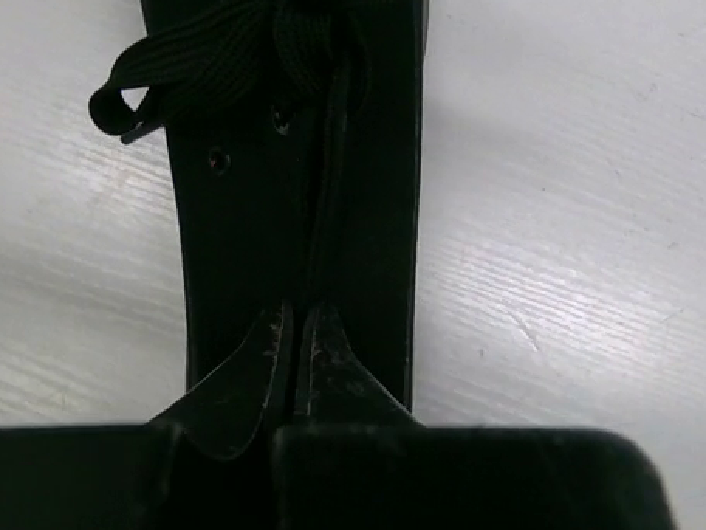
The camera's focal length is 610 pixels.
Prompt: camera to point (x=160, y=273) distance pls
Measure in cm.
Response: 18.7 cm

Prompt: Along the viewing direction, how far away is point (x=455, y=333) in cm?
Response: 19.4 cm

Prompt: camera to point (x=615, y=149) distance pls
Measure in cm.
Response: 20.1 cm

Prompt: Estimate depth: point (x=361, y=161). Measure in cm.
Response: 15.4 cm

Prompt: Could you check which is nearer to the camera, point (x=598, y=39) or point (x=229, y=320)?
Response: Point (x=229, y=320)

